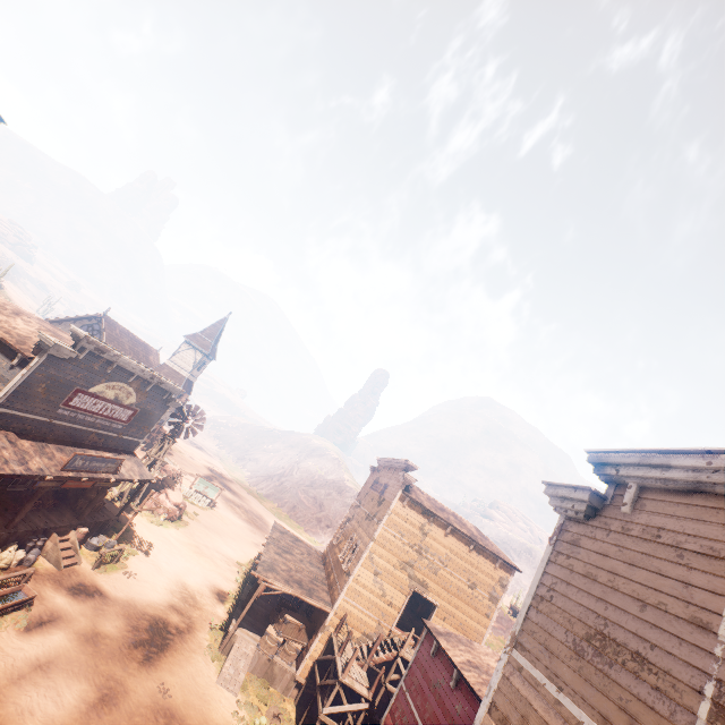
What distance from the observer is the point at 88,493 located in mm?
19672

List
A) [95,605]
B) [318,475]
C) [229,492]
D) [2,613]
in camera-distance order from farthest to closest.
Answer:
1. [318,475]
2. [229,492]
3. [95,605]
4. [2,613]

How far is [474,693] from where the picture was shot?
10031 millimetres

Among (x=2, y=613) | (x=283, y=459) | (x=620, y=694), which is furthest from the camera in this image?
(x=283, y=459)

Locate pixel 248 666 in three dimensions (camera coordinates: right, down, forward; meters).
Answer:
(-5.30, 14.17, 16.89)

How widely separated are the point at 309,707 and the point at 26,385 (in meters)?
17.8

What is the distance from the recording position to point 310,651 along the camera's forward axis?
715 inches

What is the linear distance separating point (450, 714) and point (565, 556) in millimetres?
8001

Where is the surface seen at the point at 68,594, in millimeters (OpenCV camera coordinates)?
(-12170, 9591, 15008)

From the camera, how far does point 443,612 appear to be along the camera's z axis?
19625 millimetres

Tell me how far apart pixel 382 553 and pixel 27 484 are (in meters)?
17.4

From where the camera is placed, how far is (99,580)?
55.5ft

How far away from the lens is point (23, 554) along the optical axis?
14.7 m

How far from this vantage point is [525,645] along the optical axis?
20.4ft

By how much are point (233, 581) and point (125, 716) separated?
14.5m

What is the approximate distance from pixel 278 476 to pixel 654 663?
69085 mm

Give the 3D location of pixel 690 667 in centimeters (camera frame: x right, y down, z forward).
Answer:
(375, 349, 414)

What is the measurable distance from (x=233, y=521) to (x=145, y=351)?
84.0ft

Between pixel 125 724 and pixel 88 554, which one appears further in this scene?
pixel 88 554

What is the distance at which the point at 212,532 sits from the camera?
31.9 m

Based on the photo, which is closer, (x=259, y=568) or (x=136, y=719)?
(x=136, y=719)

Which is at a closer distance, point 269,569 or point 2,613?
point 2,613

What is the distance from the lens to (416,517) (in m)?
20.5
